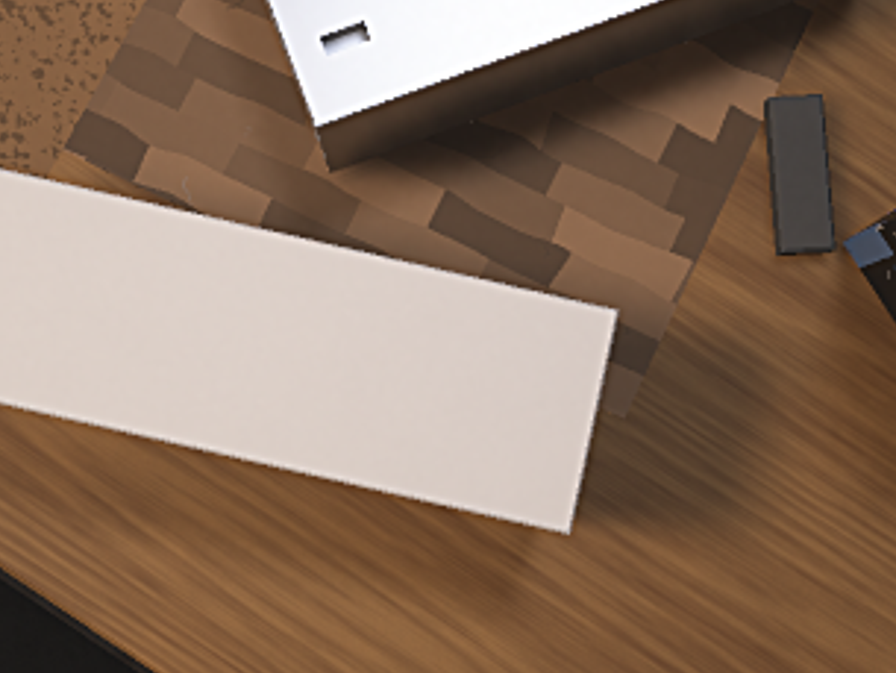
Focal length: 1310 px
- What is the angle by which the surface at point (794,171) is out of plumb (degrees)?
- 89°
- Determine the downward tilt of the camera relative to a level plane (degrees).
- 85°
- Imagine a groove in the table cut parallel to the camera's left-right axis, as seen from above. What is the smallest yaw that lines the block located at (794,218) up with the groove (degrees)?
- 87°
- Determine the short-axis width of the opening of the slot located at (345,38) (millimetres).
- 6 millimeters
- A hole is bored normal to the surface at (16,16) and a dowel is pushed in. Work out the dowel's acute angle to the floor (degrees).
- 64°
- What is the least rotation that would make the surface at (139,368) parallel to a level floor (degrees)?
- 0°
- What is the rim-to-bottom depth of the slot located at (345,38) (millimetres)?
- 7 millimeters
